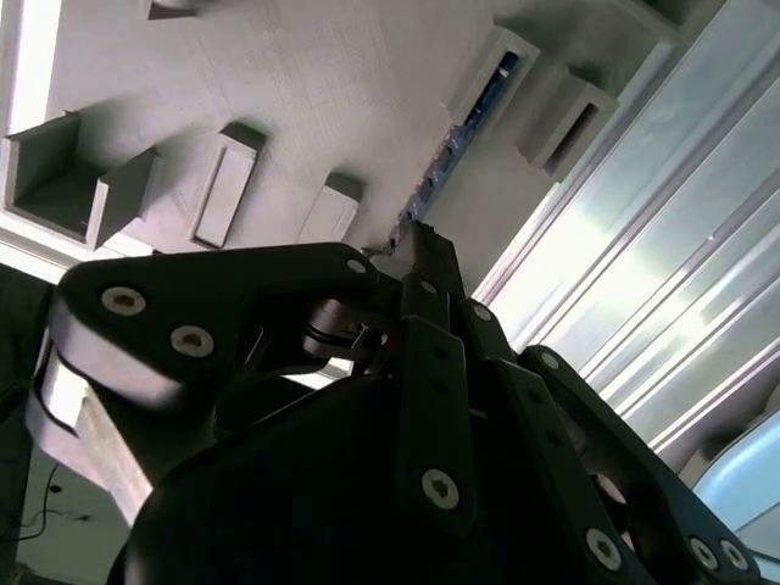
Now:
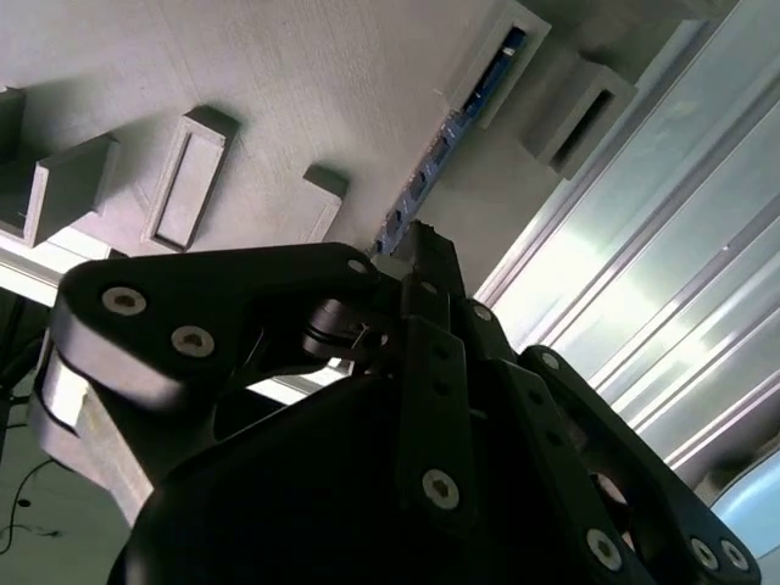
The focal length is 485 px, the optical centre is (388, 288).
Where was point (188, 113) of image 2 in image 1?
[222, 130]
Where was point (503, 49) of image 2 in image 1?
[500, 70]
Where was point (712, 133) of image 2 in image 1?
[693, 135]
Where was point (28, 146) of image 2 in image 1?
[83, 161]
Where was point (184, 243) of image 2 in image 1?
[220, 244]
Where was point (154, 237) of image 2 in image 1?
[193, 239]
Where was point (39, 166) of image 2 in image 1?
[100, 182]
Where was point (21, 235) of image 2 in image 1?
[84, 241]
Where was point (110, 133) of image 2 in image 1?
[154, 149]
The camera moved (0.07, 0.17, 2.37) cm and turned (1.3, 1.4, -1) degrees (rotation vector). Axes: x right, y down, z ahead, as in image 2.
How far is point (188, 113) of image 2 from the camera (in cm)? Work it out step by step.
Same point in image 1: (222, 130)
Lens distortion: small
Without the rotation = (222, 130) rotated by (-1.3, -1.4, 1) degrees = (213, 138)
Disparity in x = 213 - 188 = 25 px
Pixels from centre = 213 - 388 = -175 px
Depth = (focal length * move right - pixels from centre * move ahead) / disparity = (485 * 0.07 - (-175) * 2.37) / 25 = (33.95 - (-414.75)) / 25 = 448.7 / 25 = 17.9 cm
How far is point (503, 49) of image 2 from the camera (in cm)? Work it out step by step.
Same point in image 1: (500, 70)
Lens distortion: small
Without the rotation = (500, 70) rotated by (-1.3, -1.4, 1) degrees = (490, 86)
Disparity in y = 86 - 49 = 37 px
Pixels from centre = 86 - 288 = -202 px
Depth = (focal length * move down - pixels from centre * move ahead) / disparity = (485 * 0.17 - (-202) * 2.37) / 37 = (82.45 - (-478.74)) / 37 = 561.19 / 37 = 15.2 cm
